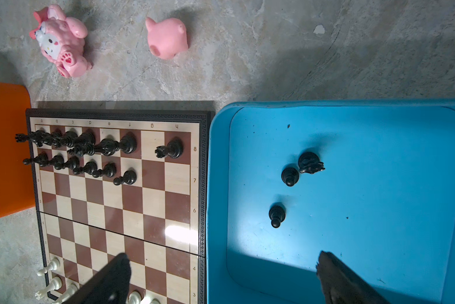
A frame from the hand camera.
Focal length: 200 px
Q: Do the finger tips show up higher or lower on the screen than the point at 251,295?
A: Higher
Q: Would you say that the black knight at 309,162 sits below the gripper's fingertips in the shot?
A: No
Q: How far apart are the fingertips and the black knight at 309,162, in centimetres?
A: About 10.8 cm
